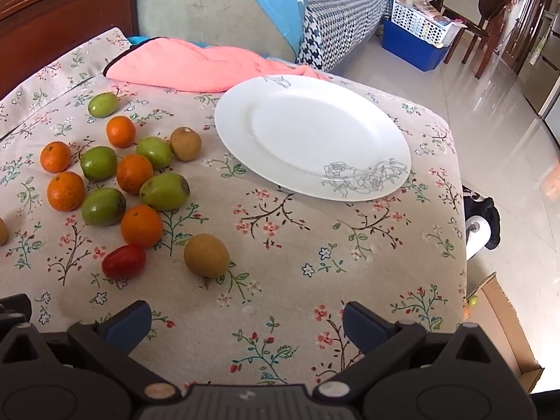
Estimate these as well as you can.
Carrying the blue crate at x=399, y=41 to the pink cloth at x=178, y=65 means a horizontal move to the left in the frame.
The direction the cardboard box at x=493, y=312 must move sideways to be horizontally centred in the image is left.
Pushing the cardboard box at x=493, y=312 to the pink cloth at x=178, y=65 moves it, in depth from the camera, closer
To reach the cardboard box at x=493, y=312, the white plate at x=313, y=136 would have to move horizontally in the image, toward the right.
